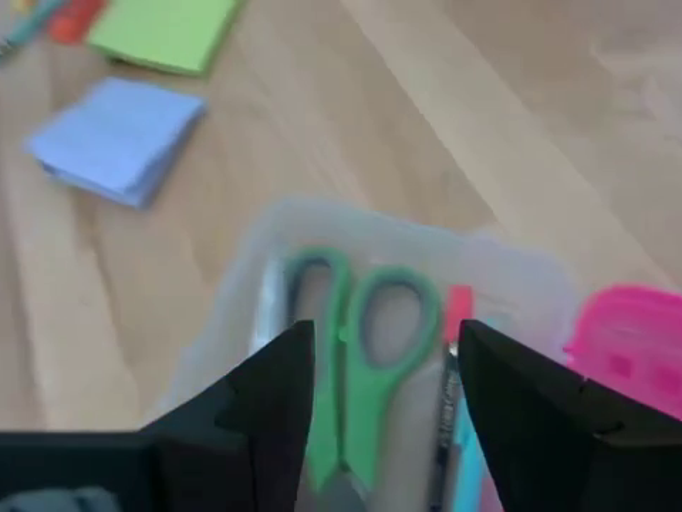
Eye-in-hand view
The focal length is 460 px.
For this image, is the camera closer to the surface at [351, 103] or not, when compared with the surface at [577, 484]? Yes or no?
No.
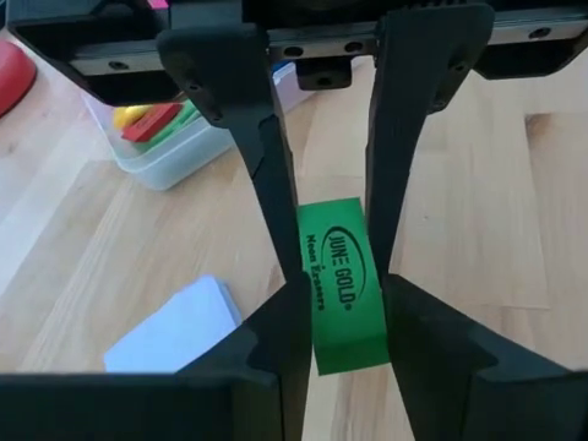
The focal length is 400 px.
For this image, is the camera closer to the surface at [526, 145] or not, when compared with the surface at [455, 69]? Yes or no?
No.
